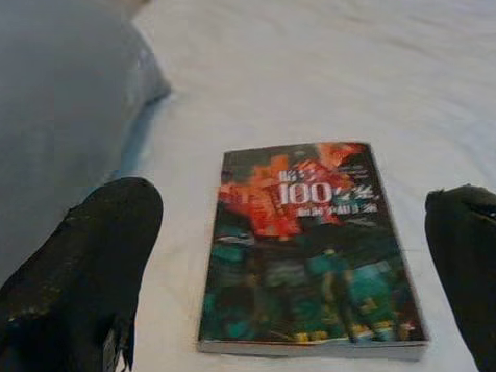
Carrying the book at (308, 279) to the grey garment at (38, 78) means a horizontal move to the left in the frame.
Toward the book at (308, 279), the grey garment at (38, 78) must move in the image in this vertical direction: down.
